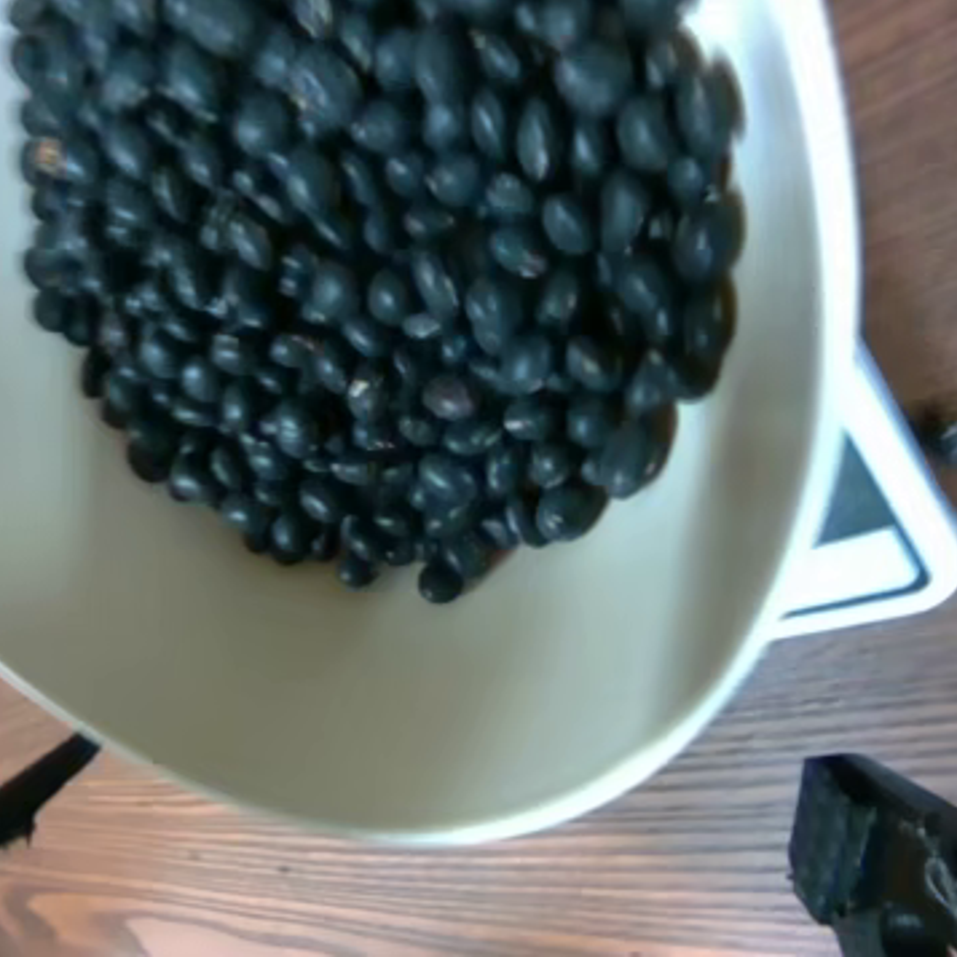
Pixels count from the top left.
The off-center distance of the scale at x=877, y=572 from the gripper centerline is 3.6 inches to the right.
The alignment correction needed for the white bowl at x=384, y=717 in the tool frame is 0.1 inches to the left and 1.1 inches down.
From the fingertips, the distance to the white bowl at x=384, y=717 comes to 2.1 inches.
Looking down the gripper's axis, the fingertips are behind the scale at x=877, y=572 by 2.8 inches.
